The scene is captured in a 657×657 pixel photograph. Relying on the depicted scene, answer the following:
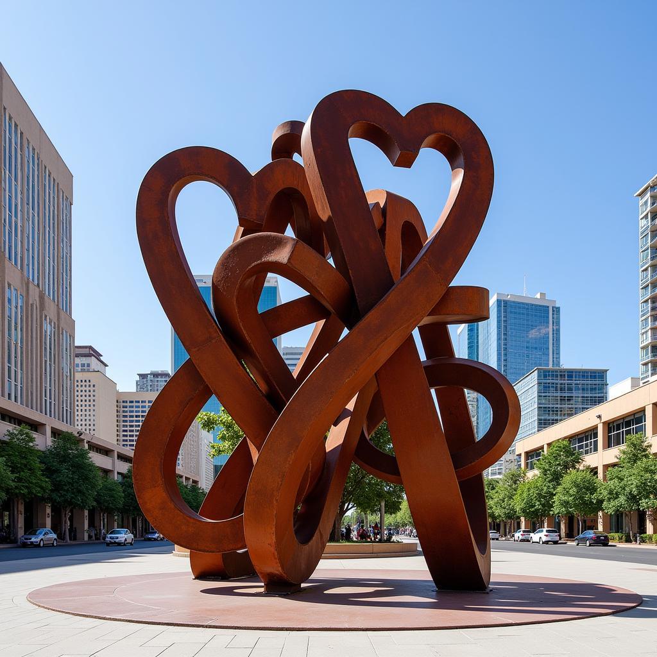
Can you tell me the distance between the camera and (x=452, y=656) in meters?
8.57

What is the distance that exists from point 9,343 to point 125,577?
53.7 m

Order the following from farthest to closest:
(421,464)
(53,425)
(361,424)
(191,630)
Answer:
(53,425) > (361,424) > (421,464) > (191,630)

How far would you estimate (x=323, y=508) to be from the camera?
565 inches

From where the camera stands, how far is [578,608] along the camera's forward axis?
12148 mm

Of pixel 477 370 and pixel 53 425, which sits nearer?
pixel 477 370

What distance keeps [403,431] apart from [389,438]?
2462 cm

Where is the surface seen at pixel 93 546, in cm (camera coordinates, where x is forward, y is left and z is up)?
(5641, 1629, -1509)

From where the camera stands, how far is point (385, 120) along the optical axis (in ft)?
46.4

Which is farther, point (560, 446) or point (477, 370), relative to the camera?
point (560, 446)

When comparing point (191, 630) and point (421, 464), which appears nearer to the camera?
point (191, 630)

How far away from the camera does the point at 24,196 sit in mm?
74250

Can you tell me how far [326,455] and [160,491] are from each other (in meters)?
3.36

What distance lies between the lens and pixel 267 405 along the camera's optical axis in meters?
13.4

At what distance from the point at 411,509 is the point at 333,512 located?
6.33ft

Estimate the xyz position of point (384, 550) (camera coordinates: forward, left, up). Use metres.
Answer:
(33.16, -2.29, -9.05)

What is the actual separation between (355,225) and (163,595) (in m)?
7.08

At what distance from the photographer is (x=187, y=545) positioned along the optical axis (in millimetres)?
13664

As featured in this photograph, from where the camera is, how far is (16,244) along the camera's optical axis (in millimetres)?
71062

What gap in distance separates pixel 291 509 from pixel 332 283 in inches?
144

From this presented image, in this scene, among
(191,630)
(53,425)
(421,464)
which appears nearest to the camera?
(191,630)

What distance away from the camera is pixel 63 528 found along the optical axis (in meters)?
68.9

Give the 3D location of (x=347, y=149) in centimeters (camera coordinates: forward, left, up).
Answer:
(1389, -32, 306)
